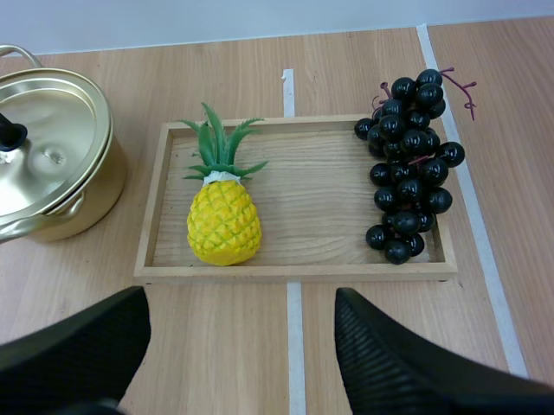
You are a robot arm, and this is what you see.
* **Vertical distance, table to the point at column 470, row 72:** 0.0 inches
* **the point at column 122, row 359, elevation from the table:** 7.4 inches
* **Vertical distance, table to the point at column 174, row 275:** 0.9 inches
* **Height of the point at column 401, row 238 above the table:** 1.2 inches
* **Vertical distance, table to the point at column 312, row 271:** 0.8 inches
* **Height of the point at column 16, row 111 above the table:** 2.9 inches
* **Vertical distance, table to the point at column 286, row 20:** 0.8 inches
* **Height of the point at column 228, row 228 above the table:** 2.5 inches
